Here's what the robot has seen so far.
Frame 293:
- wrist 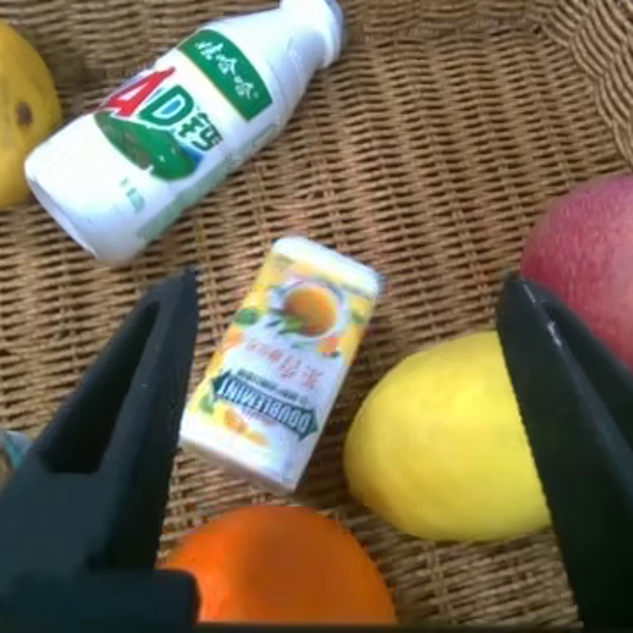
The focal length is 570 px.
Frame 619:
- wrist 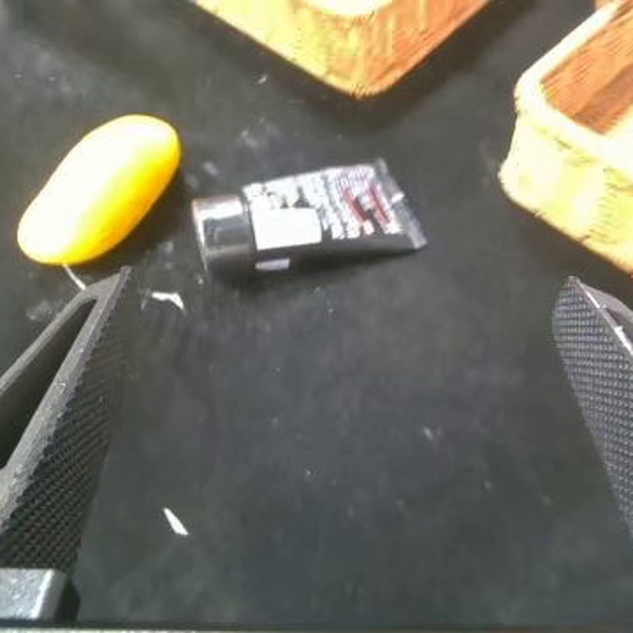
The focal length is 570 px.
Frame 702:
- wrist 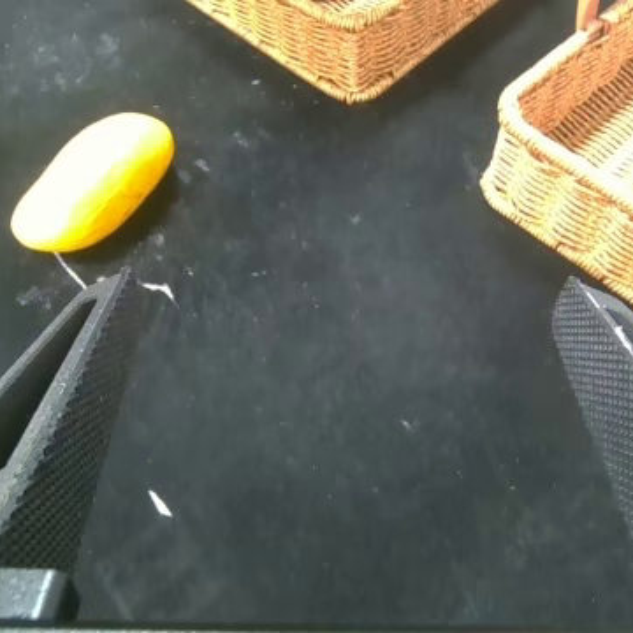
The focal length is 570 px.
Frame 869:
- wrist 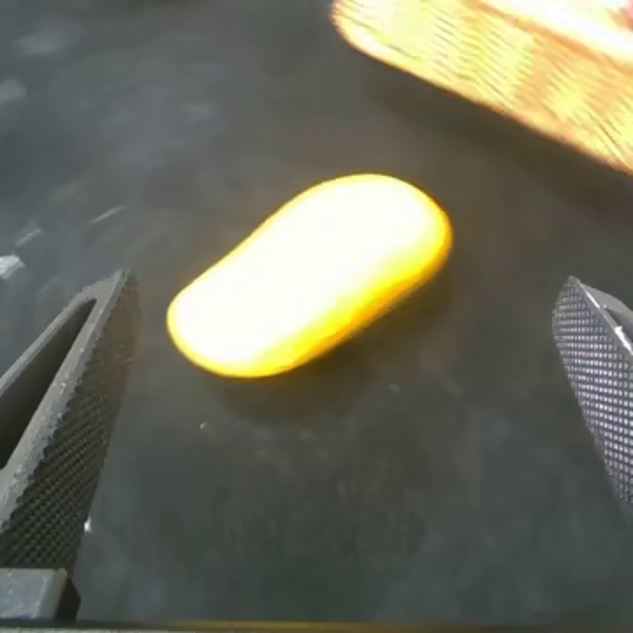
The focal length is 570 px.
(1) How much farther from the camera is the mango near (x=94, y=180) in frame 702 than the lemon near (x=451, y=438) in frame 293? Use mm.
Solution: 197 mm
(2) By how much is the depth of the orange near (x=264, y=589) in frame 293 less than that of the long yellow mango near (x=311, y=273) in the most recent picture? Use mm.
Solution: 90 mm
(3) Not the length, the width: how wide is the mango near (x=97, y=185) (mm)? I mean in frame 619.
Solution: 63 mm
